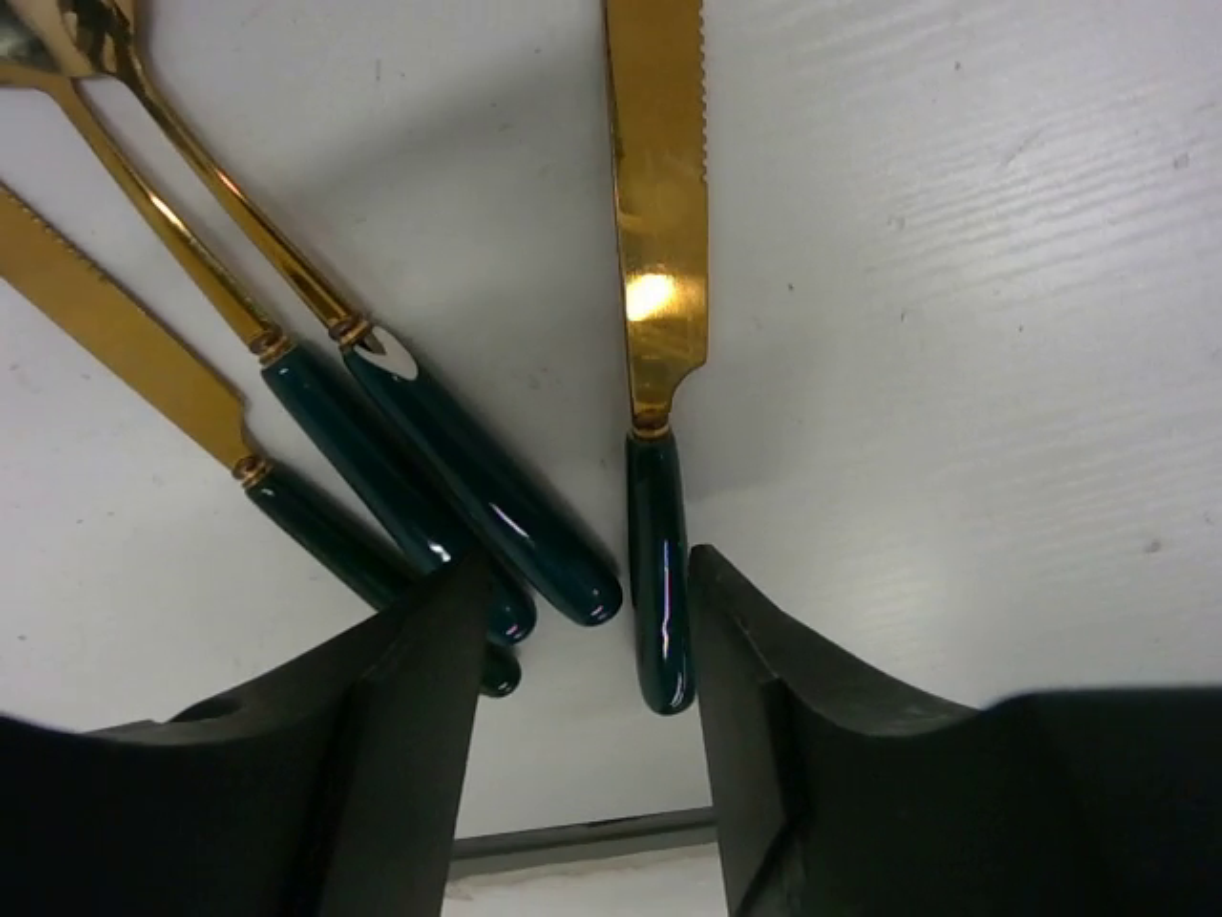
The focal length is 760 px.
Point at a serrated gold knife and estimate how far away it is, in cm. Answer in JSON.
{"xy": [655, 37], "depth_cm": 11.2}
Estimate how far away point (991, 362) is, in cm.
13.8
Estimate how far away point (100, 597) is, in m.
0.199
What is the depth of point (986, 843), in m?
0.037
